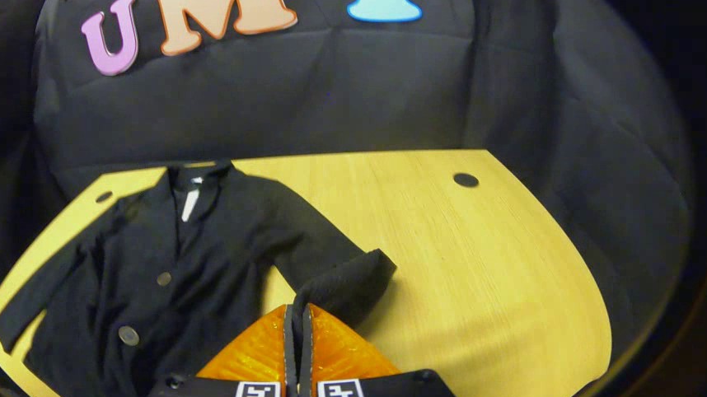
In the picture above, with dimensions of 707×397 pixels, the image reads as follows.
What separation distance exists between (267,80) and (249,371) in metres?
0.62

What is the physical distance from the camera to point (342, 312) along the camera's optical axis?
0.17 metres

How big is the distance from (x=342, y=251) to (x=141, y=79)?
27.89 inches

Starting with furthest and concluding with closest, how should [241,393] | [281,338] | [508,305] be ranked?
1. [508,305]
2. [281,338]
3. [241,393]

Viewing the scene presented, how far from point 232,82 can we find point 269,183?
31.9 centimetres

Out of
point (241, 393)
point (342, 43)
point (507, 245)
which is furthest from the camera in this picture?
point (342, 43)

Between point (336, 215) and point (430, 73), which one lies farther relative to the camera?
point (430, 73)

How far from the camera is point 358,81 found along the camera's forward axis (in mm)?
547

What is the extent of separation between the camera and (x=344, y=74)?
0.54 meters

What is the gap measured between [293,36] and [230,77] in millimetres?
182

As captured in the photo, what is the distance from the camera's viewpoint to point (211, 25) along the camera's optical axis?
43.9 centimetres

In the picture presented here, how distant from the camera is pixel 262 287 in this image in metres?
0.28

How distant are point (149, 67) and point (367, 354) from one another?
31.19 inches

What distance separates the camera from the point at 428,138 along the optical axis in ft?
2.06

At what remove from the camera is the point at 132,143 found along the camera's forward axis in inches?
23.47

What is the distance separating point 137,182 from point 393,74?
0.66 metres

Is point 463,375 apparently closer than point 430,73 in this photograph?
Yes

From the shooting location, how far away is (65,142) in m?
0.54

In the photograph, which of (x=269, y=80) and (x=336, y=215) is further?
(x=269, y=80)

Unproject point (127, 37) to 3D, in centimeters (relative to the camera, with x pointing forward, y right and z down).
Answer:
(40.7, -55.2, -52.5)

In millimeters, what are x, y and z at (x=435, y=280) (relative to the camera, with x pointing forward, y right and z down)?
(297, 100, 104)

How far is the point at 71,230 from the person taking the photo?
315mm

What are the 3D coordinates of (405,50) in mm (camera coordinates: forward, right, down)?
(504, 133, -359)
